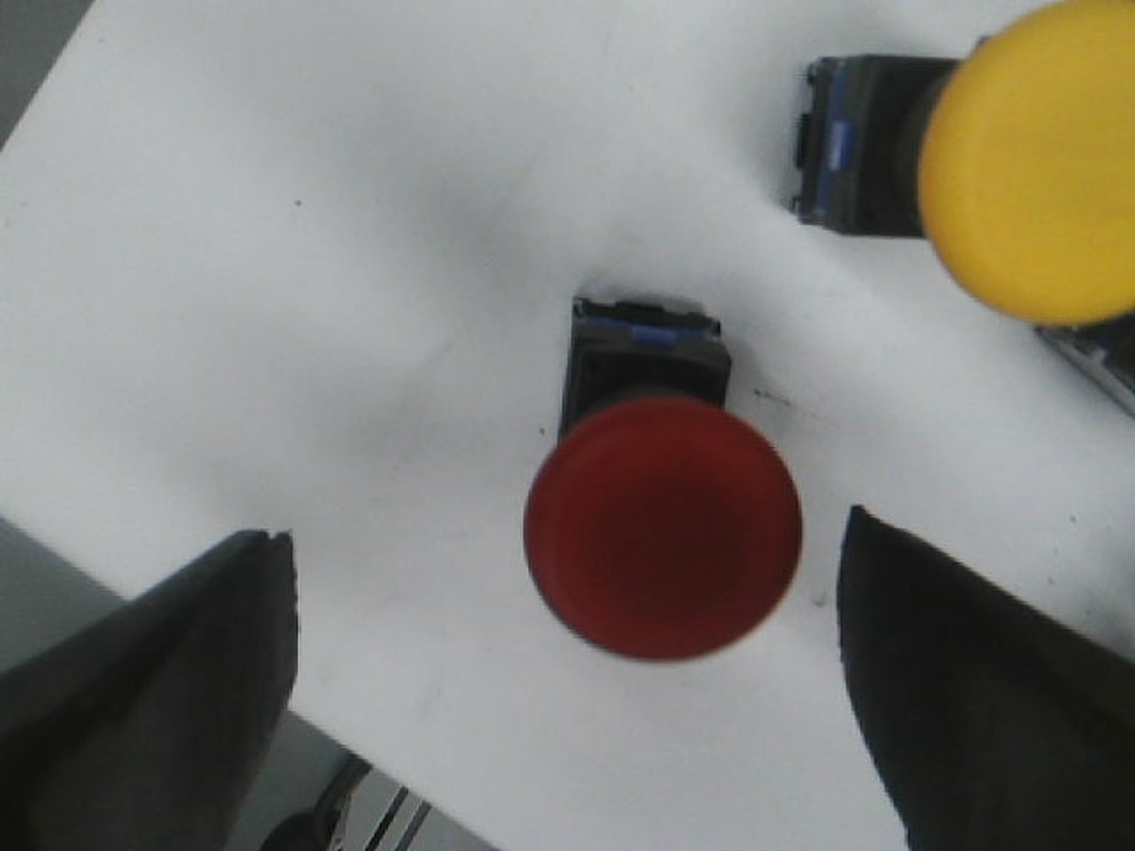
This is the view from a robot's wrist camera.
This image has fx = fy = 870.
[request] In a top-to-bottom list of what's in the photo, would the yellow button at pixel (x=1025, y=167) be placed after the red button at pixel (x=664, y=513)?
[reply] no
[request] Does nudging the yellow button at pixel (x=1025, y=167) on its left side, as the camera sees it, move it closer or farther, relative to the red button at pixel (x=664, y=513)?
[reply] farther
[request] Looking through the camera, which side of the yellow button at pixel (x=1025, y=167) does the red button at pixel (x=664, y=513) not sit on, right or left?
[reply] right
